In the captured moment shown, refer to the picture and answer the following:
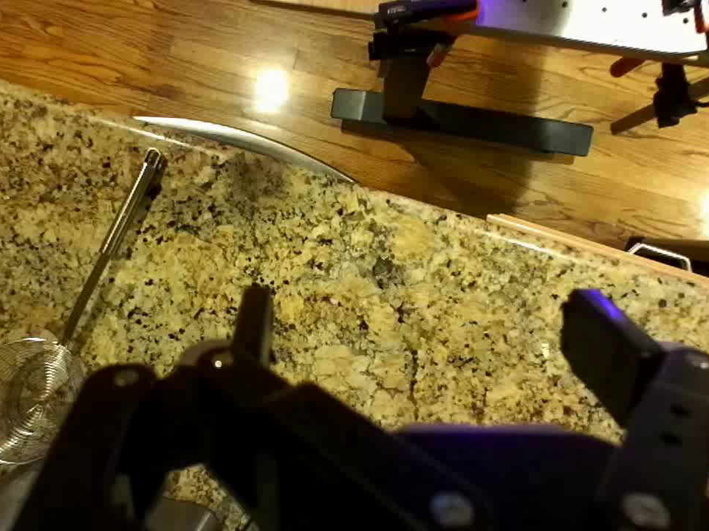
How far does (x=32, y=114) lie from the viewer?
0.575 meters

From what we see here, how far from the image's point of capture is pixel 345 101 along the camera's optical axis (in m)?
1.503

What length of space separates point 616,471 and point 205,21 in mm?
1759

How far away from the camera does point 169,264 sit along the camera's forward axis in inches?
21.92

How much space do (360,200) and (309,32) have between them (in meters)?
1.213

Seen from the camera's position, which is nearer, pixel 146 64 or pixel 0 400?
pixel 0 400

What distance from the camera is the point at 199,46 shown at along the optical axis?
1.596m

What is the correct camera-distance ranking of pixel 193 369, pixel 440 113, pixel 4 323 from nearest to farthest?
1. pixel 193 369
2. pixel 4 323
3. pixel 440 113

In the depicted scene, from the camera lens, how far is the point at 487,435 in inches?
3.76

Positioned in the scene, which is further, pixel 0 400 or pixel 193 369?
pixel 0 400

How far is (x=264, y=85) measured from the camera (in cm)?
158.1

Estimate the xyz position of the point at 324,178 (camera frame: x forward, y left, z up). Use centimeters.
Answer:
(52.3, 2.9, 8.4)

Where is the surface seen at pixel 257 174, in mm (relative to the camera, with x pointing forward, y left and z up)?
(530, 96, 90)

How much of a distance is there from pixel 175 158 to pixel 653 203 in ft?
4.477

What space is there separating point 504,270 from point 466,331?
68mm

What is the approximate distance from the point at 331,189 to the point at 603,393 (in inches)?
15.90

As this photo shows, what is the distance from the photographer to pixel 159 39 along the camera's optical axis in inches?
63.34

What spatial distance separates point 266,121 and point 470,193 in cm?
62.5

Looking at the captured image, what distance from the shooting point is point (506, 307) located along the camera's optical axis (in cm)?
51.8

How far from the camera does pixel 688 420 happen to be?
0.093 meters

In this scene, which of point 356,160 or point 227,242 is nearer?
point 227,242

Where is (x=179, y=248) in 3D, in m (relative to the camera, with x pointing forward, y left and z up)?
(0.553, 0.182, 0.017)

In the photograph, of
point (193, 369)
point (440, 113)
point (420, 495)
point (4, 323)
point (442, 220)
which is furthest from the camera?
point (440, 113)
